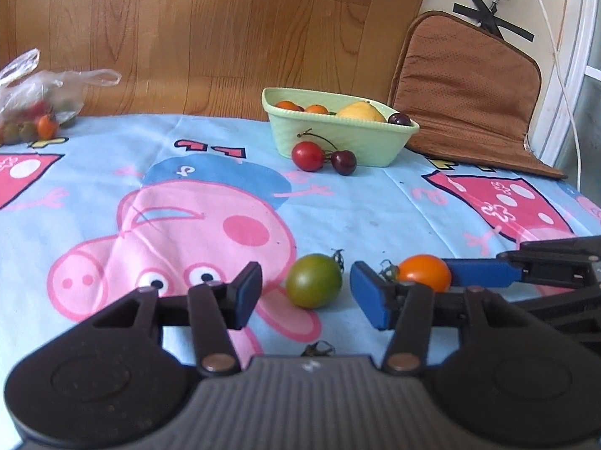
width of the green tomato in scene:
28 mm
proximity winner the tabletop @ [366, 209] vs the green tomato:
The green tomato
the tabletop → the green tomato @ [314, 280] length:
118 mm
